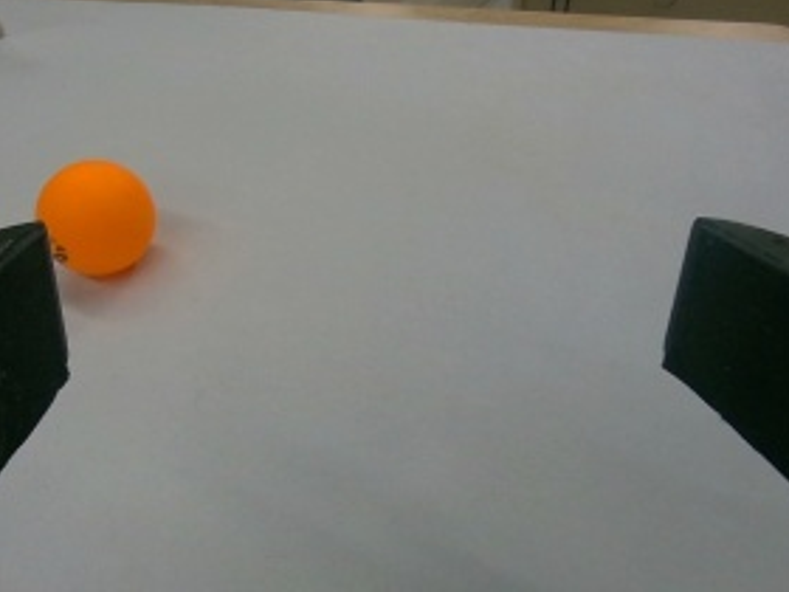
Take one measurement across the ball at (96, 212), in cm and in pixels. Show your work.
Actual size ≈ 4.1 cm
Edge pixels: (76, 164), (124, 276)
Size in the image = √((124 − 76)² + (276 − 164)²) = 122 px
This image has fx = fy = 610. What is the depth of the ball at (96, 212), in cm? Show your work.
Distance from the camera = focal length × actual size / size in the image = 610 × 4.1 / 122 = 20.5 cm
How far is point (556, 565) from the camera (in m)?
0.126
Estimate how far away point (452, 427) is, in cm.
15.5
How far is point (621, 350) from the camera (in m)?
0.170
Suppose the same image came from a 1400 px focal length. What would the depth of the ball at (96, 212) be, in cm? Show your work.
Distance from the camera = focal length × actual size / size in the image = 1400 × 4.1 / 122 = 47.0 cm
